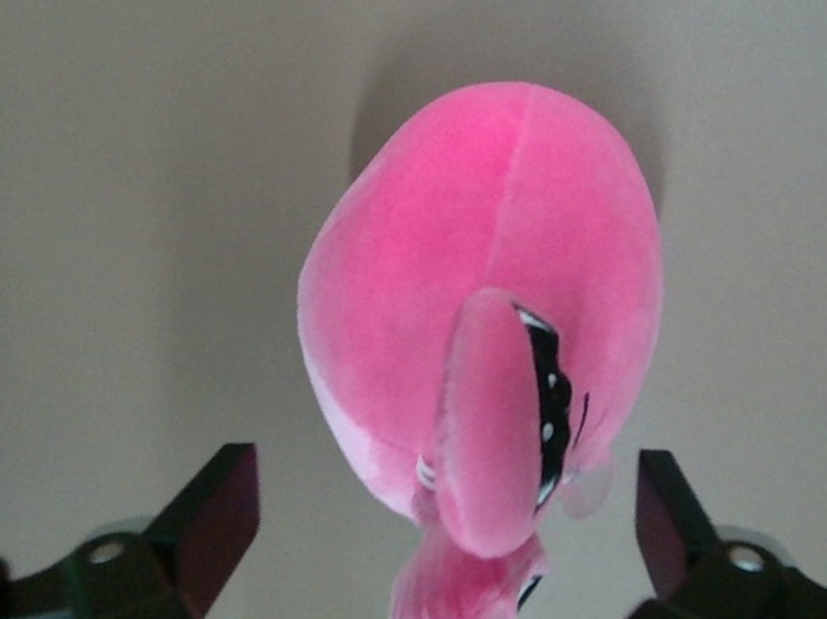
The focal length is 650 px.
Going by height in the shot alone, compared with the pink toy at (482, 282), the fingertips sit lower.
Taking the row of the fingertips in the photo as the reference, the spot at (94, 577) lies below it.
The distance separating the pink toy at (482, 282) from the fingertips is 5.5 centimetres.
